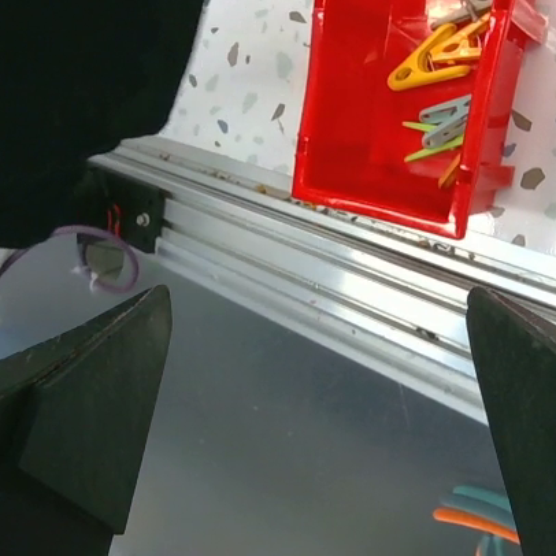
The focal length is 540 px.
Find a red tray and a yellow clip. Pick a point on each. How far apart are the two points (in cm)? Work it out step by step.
Red tray: pixel (377, 4), depth: about 36.4 cm
Yellow clip: pixel (451, 49), depth: about 35.2 cm
Gap in the image plane: about 5.9 cm
Depth gap = 36.4 - 35.2 = 1.2 cm
Total distance = sqrt(gap in the image plane^2 + depth gap^2) = sqrt(5.9^2 + 1.2^2) = 6.0 cm
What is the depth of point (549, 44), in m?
0.327
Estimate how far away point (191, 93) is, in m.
0.507
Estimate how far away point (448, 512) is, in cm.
36.7
